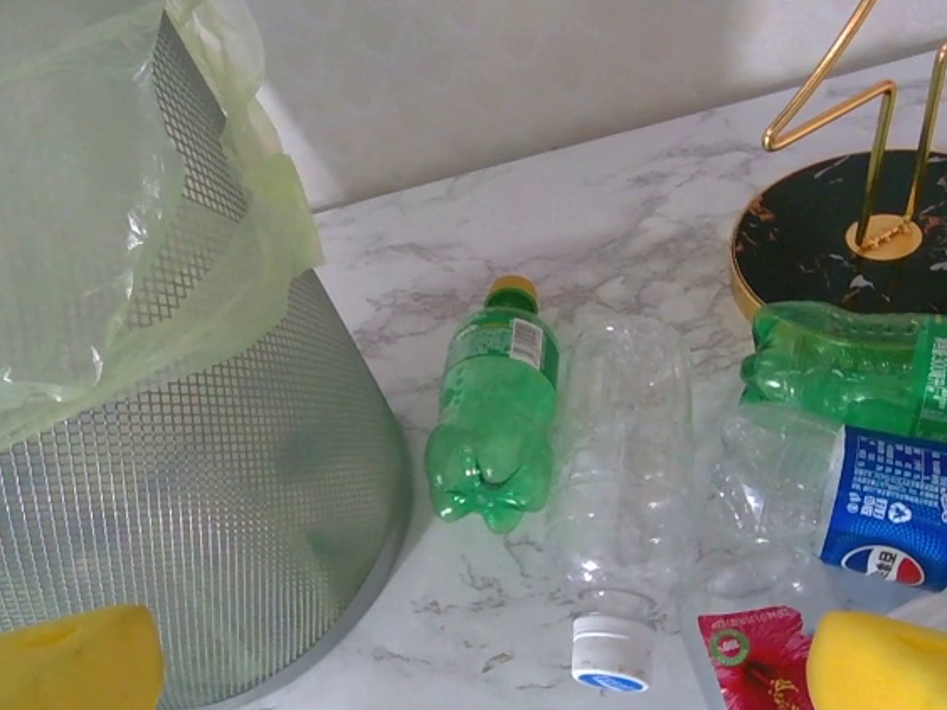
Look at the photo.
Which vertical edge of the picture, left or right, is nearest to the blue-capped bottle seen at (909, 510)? right
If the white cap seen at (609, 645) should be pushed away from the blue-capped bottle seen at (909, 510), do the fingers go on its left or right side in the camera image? right
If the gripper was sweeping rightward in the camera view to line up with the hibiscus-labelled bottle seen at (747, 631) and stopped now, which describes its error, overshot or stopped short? stopped short
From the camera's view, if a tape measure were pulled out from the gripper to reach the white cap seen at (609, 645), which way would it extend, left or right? right
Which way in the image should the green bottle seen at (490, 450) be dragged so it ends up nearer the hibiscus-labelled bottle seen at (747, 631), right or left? right
